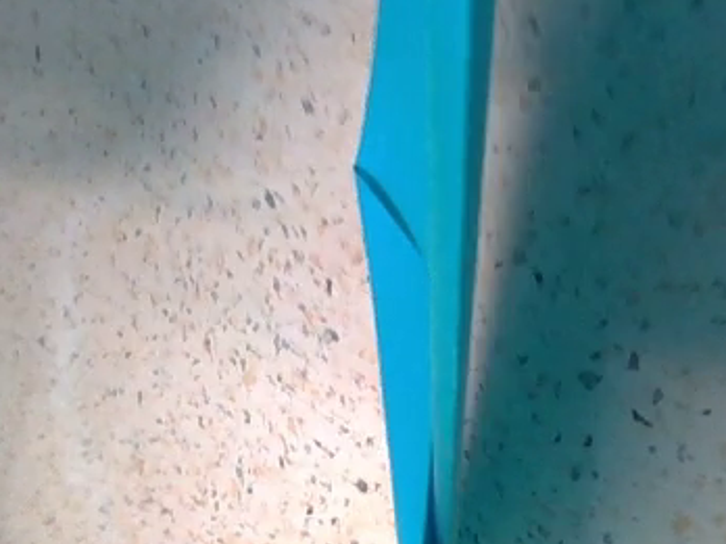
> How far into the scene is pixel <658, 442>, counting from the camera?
13.6 cm
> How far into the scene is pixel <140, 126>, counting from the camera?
25.2 cm
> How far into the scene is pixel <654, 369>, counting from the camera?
13.6 cm
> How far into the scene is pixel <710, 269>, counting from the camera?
12.8 cm
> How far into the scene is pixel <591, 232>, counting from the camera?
14.3 cm
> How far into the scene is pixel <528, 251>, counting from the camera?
15.3 cm
